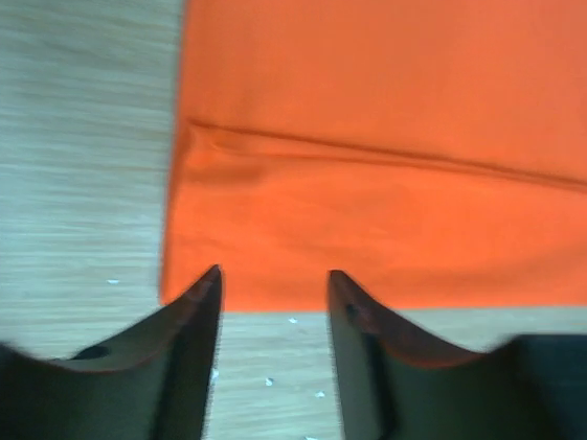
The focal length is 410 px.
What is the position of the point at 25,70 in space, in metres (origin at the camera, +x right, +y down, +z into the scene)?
(-0.133, -0.074, 0.200)

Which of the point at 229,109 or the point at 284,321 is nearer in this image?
the point at 229,109

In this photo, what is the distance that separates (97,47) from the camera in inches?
8.10

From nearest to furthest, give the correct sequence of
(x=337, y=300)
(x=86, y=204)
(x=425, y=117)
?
(x=337, y=300) < (x=86, y=204) < (x=425, y=117)

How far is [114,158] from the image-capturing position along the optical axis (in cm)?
22.5

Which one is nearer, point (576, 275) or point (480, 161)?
point (480, 161)

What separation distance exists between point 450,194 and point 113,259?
9.10 inches

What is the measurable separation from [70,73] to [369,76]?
0.548 ft

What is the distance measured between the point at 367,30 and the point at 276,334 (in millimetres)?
209

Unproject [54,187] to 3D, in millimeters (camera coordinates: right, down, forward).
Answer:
(-130, -18, 220)

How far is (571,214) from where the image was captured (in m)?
0.341

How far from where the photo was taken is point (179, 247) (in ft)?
0.823

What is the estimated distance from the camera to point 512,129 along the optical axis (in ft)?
0.971

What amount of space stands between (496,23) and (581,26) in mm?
71

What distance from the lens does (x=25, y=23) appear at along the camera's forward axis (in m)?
0.194

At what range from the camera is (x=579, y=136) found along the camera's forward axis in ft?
1.038

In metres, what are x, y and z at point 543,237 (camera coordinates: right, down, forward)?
(0.206, 0.015, 0.339)

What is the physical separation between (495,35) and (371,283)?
0.611ft

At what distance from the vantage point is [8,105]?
0.663 ft

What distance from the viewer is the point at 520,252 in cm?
33.7

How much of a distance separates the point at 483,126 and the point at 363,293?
222 millimetres

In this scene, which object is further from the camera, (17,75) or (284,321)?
(284,321)

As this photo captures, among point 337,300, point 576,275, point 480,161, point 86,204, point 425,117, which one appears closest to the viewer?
point 337,300
